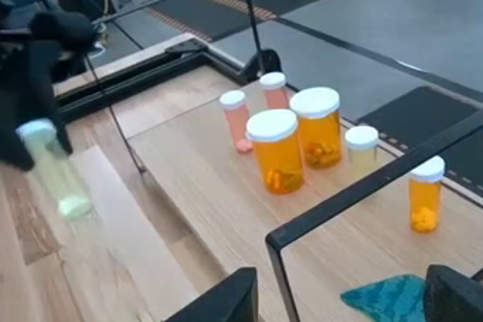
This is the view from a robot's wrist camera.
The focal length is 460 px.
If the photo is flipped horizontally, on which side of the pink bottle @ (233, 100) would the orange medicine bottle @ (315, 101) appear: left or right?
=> left
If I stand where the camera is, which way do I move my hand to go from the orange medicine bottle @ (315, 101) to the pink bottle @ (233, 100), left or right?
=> left
